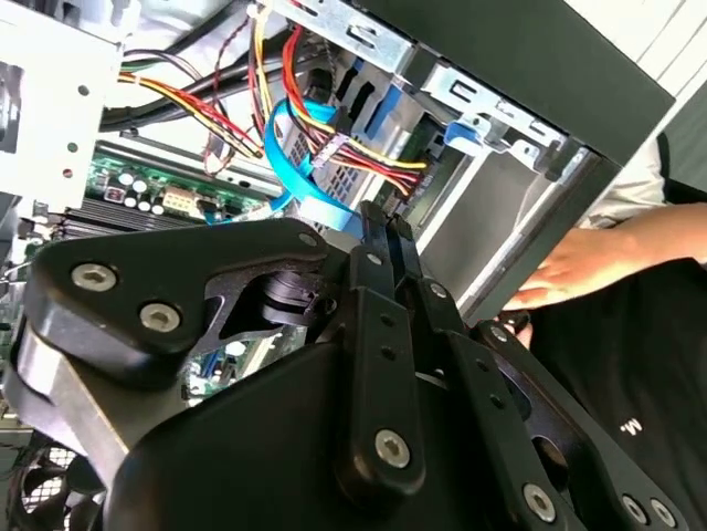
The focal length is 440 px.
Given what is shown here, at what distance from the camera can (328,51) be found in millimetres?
238

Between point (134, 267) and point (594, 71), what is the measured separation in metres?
0.186

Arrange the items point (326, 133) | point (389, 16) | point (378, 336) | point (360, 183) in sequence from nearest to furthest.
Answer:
1. point (378, 336)
2. point (389, 16)
3. point (326, 133)
4. point (360, 183)

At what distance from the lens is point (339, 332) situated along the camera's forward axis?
97 mm

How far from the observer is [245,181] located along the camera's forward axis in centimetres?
34.0

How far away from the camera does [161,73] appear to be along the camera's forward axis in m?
0.275

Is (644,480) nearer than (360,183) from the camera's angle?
Yes

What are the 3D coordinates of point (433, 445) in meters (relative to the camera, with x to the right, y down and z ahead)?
(0.015, 0.032, 0.078)

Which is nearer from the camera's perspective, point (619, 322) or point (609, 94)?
point (609, 94)

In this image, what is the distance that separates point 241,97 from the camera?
297mm

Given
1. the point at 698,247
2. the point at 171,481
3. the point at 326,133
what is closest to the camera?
the point at 171,481

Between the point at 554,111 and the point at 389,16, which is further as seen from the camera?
the point at 554,111

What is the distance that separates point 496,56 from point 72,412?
16.5cm

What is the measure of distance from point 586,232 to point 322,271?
46.9 cm

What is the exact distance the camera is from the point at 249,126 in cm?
31.3

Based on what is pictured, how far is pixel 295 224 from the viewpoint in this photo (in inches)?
4.63

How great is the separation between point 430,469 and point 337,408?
1.8cm

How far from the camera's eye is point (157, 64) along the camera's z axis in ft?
0.881

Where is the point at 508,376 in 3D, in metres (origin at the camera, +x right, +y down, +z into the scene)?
(0.040, 0.029, 0.112)

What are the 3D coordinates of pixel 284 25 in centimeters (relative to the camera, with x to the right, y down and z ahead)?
(-3.6, -12.6, 23.0)

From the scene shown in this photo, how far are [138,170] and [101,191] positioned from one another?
0.030 m

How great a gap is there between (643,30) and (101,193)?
1.501 feet

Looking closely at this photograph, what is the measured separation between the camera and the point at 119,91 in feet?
0.905
